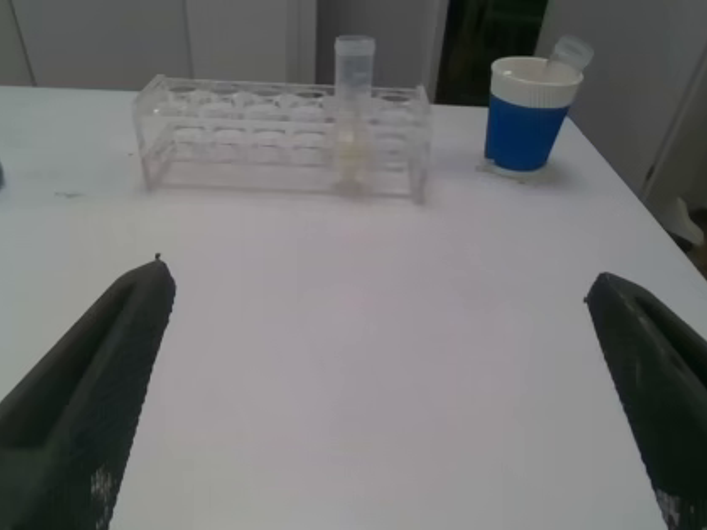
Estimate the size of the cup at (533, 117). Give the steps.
Physical span: about 10.3 cm
Edge pixels: (529, 173), (538, 58)
Span in pixels = sqrt((538 - 529)^2 + (173 - 58)^2) = 115 px
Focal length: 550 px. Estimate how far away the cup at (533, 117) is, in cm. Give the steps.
Depth = focal length * physical span / span in pixels = 550 * 10.3 / 115 = 49.3 cm
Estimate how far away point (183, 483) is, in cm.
25.2
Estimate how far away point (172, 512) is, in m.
0.241
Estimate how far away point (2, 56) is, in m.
1.300
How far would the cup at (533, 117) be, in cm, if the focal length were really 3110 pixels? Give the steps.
Depth = focal length * physical span / span in pixels = 3110 * 10.3 / 115 = 278.5 cm
